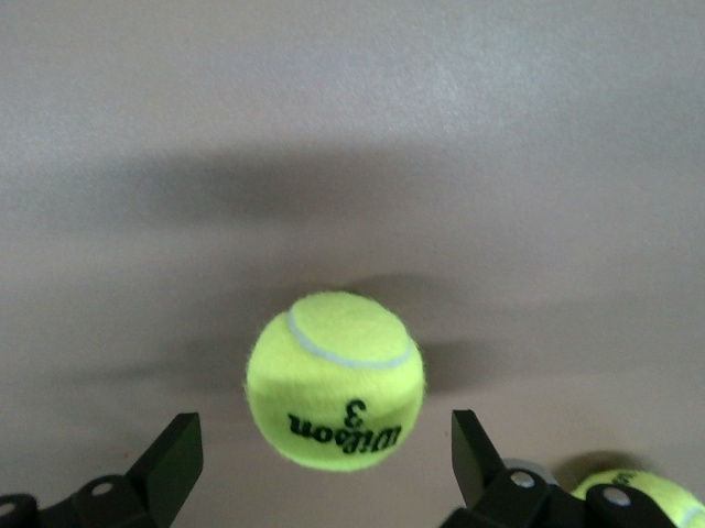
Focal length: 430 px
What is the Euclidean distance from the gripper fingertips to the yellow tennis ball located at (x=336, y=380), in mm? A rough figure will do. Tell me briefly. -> Straight-line range from the fingertips to the yellow tennis ball located at (x=336, y=380): 31 millimetres.
